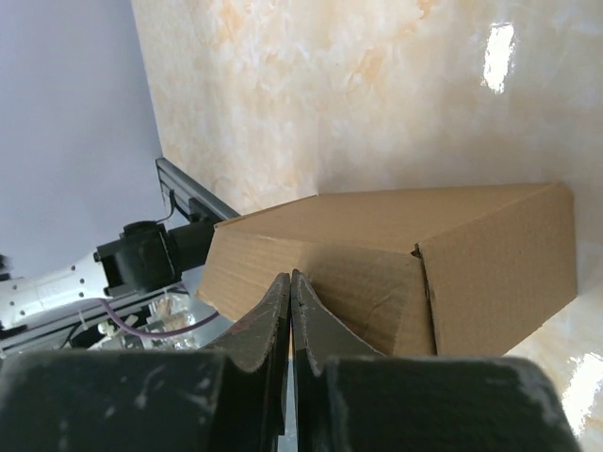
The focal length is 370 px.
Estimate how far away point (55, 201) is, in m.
0.68
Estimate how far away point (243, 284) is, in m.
0.19
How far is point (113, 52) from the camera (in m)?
0.64
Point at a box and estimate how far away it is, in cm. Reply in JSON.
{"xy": [459, 270], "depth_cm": 11.6}
